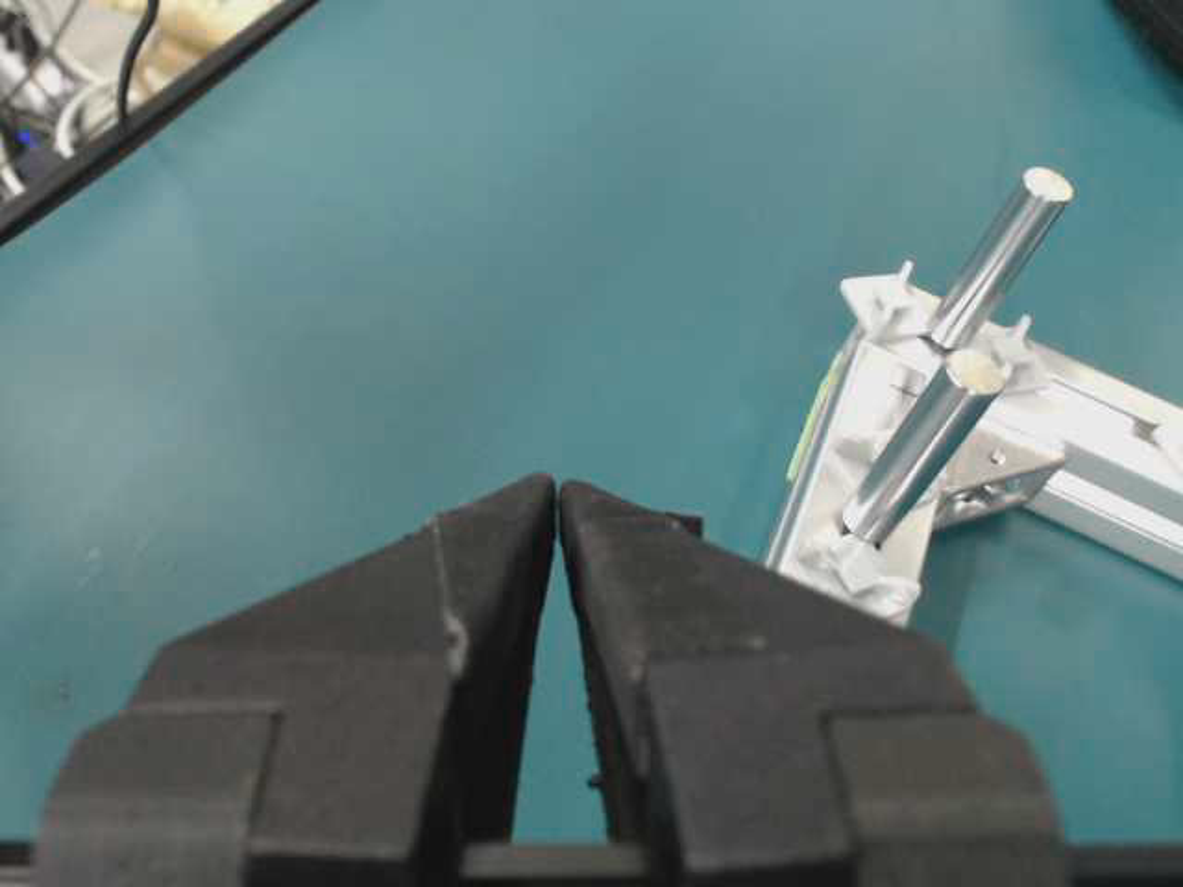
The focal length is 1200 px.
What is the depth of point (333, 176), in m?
0.342
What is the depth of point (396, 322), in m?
0.312
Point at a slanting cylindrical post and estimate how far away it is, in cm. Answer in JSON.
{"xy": [1041, 194], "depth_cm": 26.3}
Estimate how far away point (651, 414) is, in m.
0.313
